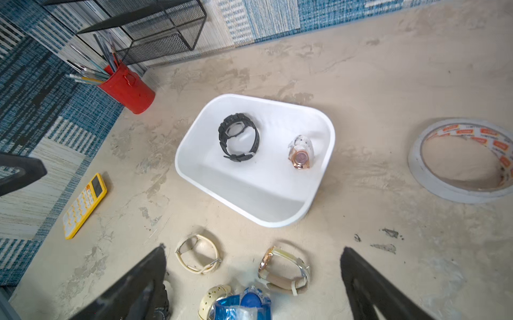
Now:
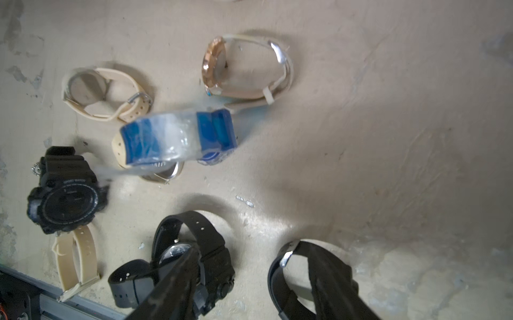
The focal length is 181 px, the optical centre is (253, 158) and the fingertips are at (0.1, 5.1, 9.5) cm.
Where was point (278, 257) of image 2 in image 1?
out of view
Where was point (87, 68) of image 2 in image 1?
[193, 235]
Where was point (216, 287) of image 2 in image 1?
out of view
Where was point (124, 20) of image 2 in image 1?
[218, 208]
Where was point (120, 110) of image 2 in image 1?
[205, 268]
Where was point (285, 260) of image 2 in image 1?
out of view
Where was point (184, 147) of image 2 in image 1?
out of view
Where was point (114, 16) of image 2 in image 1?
[213, 204]
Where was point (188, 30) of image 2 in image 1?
[252, 227]
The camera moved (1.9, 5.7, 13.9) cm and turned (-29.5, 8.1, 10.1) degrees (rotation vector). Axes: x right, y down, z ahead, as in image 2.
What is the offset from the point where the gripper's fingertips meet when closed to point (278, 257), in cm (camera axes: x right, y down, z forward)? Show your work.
In image 1: out of view, so can't triangulate
Estimated depth ≈ 13.4 cm
Right of the camera ≈ 1.8 cm
Down from the camera ≈ 6.9 cm
Offset = (right, down, depth) - fingertips = (1.8, 6.9, 13.4) - (0.1, 5.1, 9.5) = (1.7, 1.8, 3.9) cm
If I closed now, would that point be between the fingertips? no
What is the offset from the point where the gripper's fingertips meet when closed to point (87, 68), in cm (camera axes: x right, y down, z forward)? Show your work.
In image 1: (193, 235)
Lens distortion: small
Corrected for the turn = (193, 235) rotated by (29.5, -8.1, -10.1) degrees = (176, 150)
Parallax in x = 176 - 87 = 89 px
Pixels from centre = 176 - 253 = -77 px
Depth = (focal length × move right - pixels from centre × move ahead) / parallax = (181 × 1.9 - (-77) × 13.9) / 89 = (343.9 - (-1070.3)) / 89 = 1414.2 / 89 = 15.9 cm
Right of the camera ≈ -14.7 cm
Down from the camera ≈ -7.4 cm
Offset = (right, down, depth) - fingertips = (-14.7, -7.4, 15.9) - (0.1, 5.1, 9.5) = (-14.8, -12.5, 6.4) cm
If I closed now, would that point be between the fingertips? no
